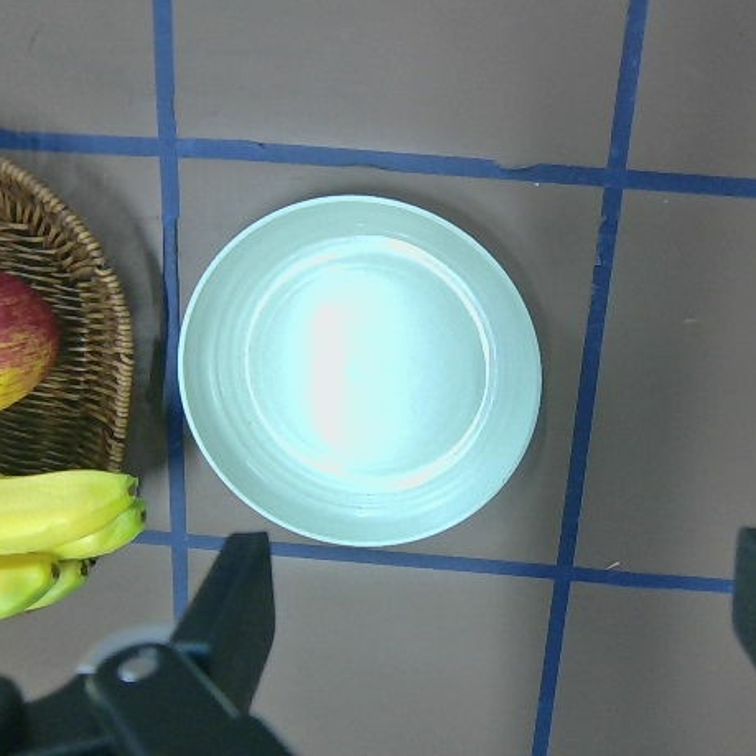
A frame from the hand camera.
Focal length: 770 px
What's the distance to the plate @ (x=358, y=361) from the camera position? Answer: 43.4 cm
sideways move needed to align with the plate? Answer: 6.8 cm to the left
